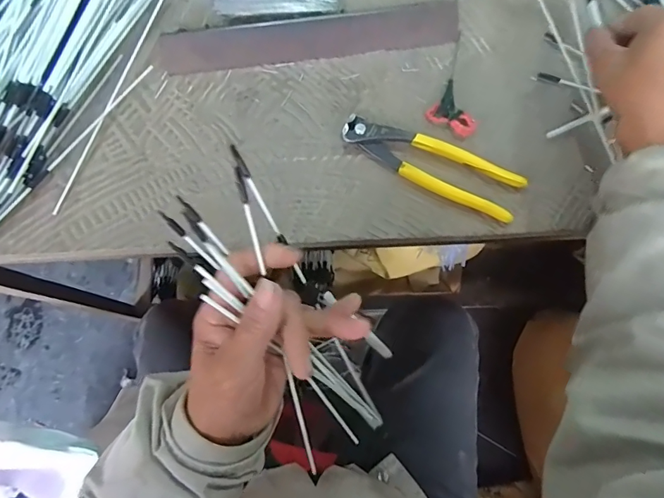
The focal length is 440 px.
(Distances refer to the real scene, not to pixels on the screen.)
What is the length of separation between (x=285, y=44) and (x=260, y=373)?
0.323 m

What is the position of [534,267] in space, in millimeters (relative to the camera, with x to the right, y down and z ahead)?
(500, 46, 1101)

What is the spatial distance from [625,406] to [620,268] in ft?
0.302

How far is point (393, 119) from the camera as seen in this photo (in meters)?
0.419

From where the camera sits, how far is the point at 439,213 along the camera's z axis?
1.278 feet

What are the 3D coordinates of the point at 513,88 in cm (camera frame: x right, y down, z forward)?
(17.5, -15.6, 43.1)

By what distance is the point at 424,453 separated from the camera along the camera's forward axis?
1.750ft

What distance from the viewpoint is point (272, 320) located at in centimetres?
24.2

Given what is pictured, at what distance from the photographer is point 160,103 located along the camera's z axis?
42.4cm

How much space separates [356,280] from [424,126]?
718mm

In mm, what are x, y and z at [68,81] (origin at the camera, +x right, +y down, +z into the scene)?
(-238, -151, 401)

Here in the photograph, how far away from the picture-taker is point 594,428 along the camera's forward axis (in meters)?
0.283

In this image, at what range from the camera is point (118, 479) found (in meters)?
0.274

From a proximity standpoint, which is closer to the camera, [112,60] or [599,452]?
[599,452]

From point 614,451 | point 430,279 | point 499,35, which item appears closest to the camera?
point 614,451

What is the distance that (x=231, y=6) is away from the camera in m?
0.450

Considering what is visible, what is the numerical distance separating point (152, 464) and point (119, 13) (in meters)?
0.394

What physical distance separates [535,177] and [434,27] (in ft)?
0.576

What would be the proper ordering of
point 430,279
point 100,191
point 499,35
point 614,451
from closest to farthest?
point 614,451, point 100,191, point 499,35, point 430,279

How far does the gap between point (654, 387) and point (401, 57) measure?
13.63 inches

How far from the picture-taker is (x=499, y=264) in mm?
1162

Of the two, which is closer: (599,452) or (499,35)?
(599,452)

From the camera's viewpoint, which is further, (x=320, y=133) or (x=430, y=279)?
(x=430, y=279)
